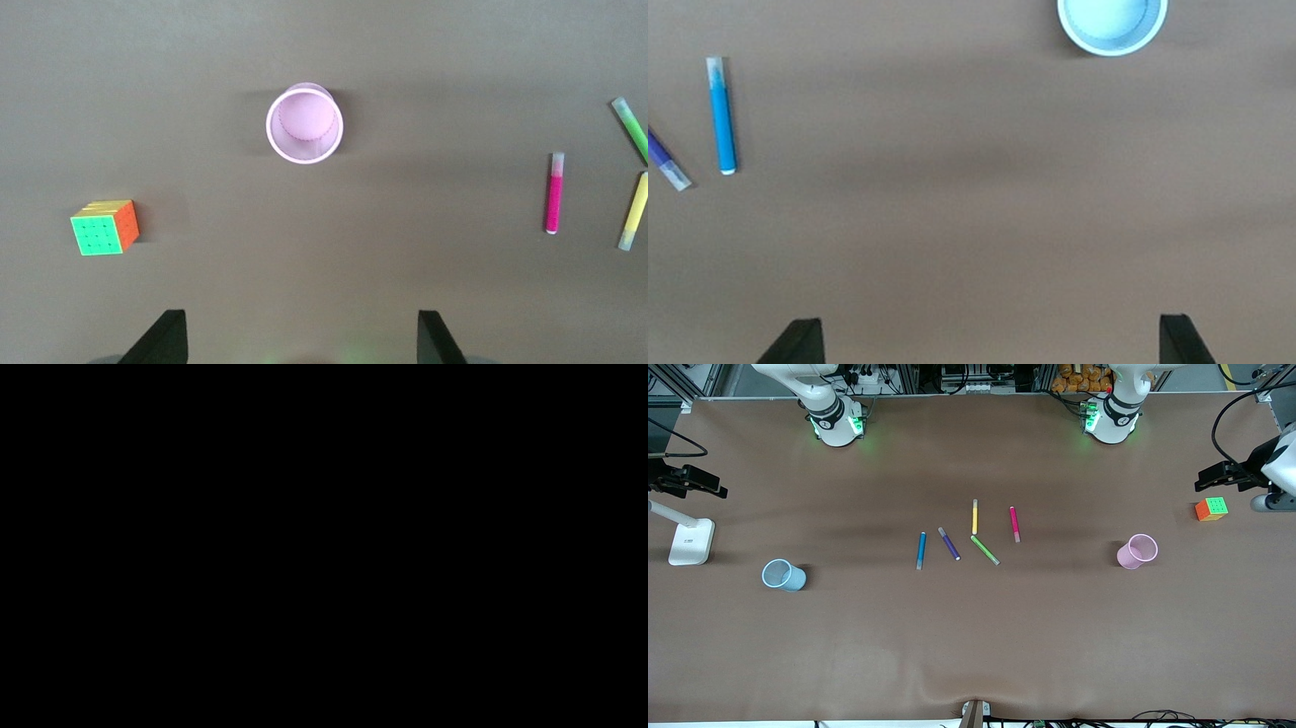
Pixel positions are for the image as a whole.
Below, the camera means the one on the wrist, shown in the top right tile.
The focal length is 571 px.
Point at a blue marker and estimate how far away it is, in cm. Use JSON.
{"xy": [723, 115], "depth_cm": 61.3}
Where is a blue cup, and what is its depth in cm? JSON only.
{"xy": [1113, 0], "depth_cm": 55.9}
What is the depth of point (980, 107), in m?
0.599
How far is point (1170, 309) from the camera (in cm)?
64.0
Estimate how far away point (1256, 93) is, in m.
0.573
